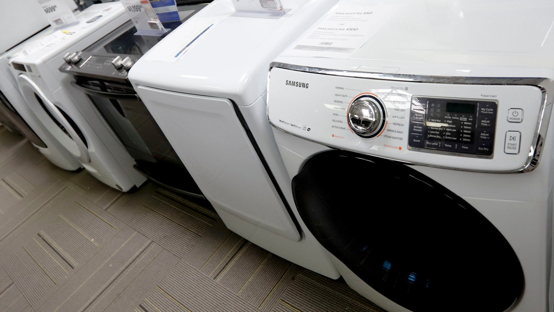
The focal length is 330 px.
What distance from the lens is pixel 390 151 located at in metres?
0.53

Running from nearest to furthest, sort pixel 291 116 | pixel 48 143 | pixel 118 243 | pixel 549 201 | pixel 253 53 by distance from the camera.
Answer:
pixel 549 201 → pixel 291 116 → pixel 253 53 → pixel 118 243 → pixel 48 143

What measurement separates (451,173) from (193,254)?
120cm

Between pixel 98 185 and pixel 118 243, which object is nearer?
pixel 118 243

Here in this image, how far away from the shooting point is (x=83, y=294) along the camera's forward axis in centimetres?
144

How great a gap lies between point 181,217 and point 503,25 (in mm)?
1482

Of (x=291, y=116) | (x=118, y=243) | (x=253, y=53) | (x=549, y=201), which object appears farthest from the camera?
(x=118, y=243)

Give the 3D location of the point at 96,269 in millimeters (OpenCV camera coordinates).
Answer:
(-833, 523, 1530)

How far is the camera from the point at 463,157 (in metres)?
0.47

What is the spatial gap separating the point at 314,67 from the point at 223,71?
239 mm

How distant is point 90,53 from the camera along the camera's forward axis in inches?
50.9

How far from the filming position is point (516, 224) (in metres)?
0.49

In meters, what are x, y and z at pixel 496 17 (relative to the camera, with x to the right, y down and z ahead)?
(0.39, -0.24, 0.58)

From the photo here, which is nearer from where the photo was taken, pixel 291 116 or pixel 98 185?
pixel 291 116

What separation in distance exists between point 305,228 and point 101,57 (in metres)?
0.97

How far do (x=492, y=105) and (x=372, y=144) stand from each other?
0.17 meters

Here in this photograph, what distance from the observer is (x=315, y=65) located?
635mm

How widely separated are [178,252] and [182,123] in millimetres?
772

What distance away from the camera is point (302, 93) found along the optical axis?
631 mm

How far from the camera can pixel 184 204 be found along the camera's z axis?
1.71 metres

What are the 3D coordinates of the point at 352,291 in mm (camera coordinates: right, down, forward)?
(261, 469, 1153)

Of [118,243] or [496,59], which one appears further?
[118,243]

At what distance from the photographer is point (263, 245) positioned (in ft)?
4.28
